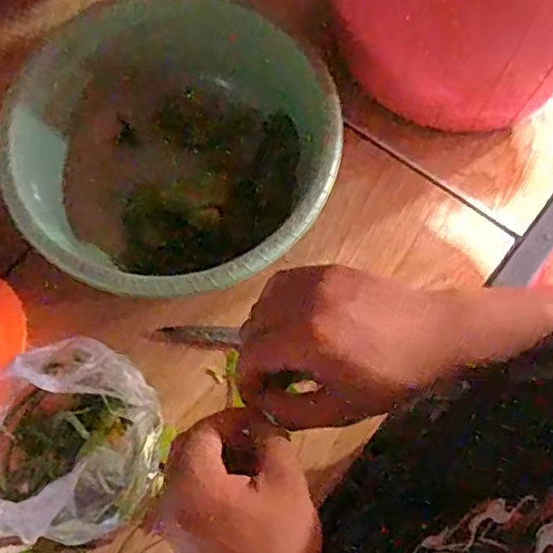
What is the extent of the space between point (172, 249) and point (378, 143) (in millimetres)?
245

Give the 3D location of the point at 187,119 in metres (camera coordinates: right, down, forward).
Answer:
(-0.093, -0.161, 0.670)

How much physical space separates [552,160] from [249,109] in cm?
31.4

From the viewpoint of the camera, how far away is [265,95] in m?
0.634

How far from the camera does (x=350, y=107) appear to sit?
26.84 inches

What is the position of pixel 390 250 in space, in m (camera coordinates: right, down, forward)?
(0.117, -0.025, 0.653)

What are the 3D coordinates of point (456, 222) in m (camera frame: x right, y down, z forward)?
(0.185, -0.053, 0.651)

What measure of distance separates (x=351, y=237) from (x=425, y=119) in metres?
0.147

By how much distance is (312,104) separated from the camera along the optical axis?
0.607m

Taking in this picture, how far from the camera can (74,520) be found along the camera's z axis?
0.487m

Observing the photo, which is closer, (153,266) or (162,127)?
(153,266)

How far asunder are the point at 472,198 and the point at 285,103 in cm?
21.4

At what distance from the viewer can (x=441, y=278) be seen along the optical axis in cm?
64.8

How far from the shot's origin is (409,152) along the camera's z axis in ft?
2.214

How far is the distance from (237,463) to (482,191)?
1.409 feet

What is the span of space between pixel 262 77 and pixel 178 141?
0.109 metres

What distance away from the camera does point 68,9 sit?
0.717 m

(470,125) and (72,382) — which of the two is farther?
(470,125)

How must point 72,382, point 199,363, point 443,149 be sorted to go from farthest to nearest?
point 443,149, point 199,363, point 72,382

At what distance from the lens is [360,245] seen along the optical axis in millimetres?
655

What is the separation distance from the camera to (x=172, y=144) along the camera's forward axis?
2.201ft

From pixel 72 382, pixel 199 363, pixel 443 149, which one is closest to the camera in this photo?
pixel 72 382
